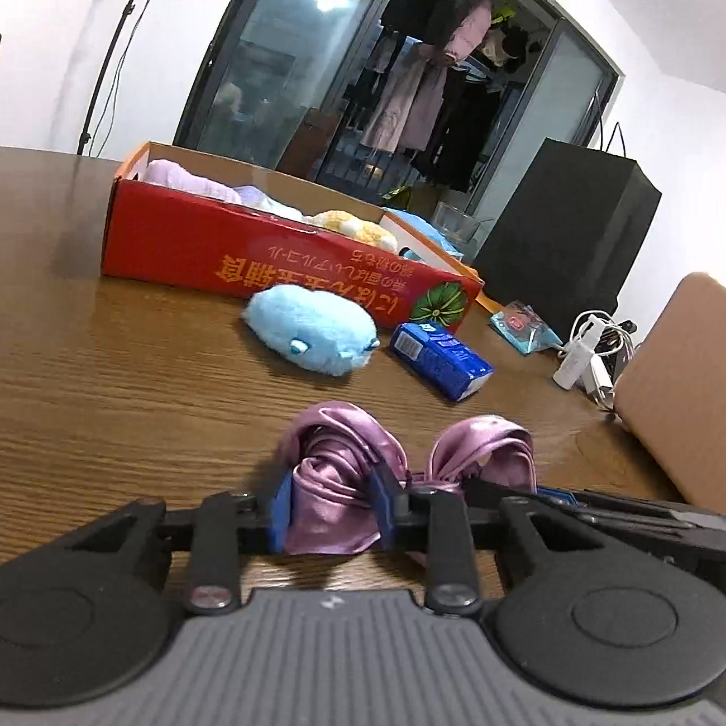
Which image direction, left or right, takes a centred tool away from the red cardboard box at [253, 257]?
right
If you're looking at the purple satin bow in the image and want to look at the teal packet at [523, 330] next, which way do you shift your gaze, left or right?
right
If I want to set a napkin beside the teal packet at [523, 330] on the side away from the purple satin bow, which side of the teal packet at [523, 330] is that in the image, right or left?
right
If a cord tied at the lens exactly reached the blue tissue pack, would it be too short for the teal packet at [523, 330]?
yes
Towing the teal packet at [523, 330] and the blue tissue pack away from the lens together, is the blue tissue pack the trailing one?
yes
